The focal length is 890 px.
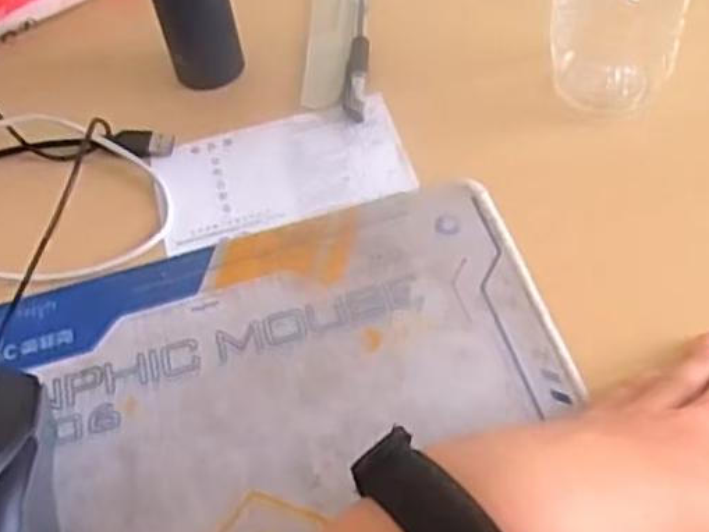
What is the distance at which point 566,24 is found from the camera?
46.9 centimetres

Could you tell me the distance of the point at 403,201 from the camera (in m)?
0.450

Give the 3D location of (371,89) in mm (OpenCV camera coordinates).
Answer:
(10, -100, 504)

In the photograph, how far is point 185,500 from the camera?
0.369 metres

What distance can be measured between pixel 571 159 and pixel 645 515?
0.844ft

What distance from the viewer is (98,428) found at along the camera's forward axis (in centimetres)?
39.2

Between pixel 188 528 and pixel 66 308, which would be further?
pixel 66 308

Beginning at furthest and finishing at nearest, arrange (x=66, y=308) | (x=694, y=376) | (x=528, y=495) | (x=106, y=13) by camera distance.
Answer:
(x=106, y=13) > (x=66, y=308) > (x=694, y=376) > (x=528, y=495)

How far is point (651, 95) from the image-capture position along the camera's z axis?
0.492m

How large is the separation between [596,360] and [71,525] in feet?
0.764

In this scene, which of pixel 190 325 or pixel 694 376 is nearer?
pixel 694 376

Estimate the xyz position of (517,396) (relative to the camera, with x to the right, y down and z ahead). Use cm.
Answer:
(7.0, 5.6, 38.0)

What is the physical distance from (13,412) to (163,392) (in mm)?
62

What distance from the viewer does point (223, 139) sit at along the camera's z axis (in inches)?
19.48

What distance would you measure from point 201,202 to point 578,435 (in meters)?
0.258

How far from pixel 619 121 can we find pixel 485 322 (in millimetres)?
160

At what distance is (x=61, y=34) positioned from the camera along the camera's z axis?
0.570 metres

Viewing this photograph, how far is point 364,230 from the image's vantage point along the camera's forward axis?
44.0 cm

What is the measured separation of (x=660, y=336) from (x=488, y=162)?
13.1cm

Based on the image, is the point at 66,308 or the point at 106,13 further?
the point at 106,13

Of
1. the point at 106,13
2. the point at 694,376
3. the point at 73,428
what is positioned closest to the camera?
the point at 694,376

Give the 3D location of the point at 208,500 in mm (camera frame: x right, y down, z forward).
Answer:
(-60, 96, 368)

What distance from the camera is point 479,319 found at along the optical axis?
404 millimetres
